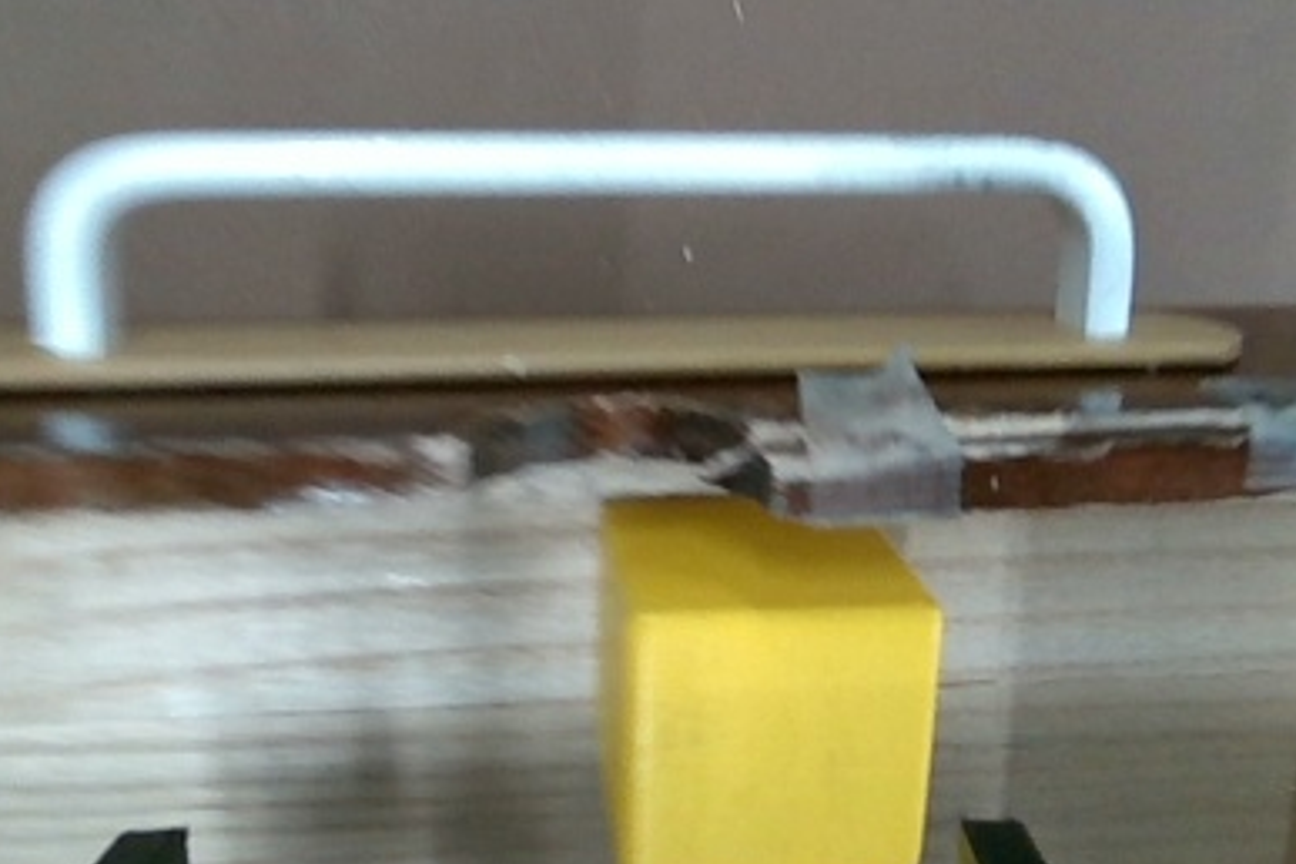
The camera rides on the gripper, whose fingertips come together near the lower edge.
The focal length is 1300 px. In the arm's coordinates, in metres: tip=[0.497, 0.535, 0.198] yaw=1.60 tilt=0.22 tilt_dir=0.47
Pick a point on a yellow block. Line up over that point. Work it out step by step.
Yellow block: at (768, 644)
Going straight down, the gripper lands at: (557, 577)
Gap right in the picture ≈ 0.029 m
Gap up in the picture ≈ 0.013 m, after correcting for the viewing angle (in raw pixels, the point is below the landing spot)
Picture right, in the arm's axes = (cos(yaw), sin(yaw)) = (cos(1.60), sin(1.60)) = (-0.029, 1.000)
Picture up, in the arm's axes = (-sin(yaw), cos(yaw)) = (-1.000, -0.029)
Move = gap right * picture right + gap up * picture up = 0.029 * (-0.029, 1.000) + 0.013 * (-1.000, -0.029) = (-0.014, 0.029) m
Goal = tip + move = (0.497, 0.535) + (-0.014, 0.029) = (0.483, 0.564) m
Distance to move = sqrt((-0.014)^2 + 0.029^2) = 0.032 m
Already lined up (within 0.02 m)? 0.032 >= 0.02, so no
